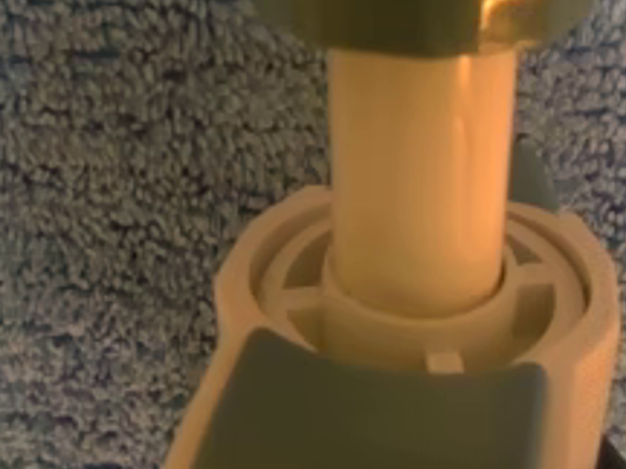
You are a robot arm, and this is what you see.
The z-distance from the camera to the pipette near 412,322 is 7.8 centimeters.
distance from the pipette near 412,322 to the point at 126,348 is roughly 5.6 centimeters
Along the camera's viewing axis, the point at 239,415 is 7.2 centimeters out.
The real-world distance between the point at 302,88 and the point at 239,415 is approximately 4.4 centimeters.
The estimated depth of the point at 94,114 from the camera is 10.9 centimeters.
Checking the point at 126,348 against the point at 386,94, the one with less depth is the point at 386,94.
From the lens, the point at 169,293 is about 11.9 centimeters away.
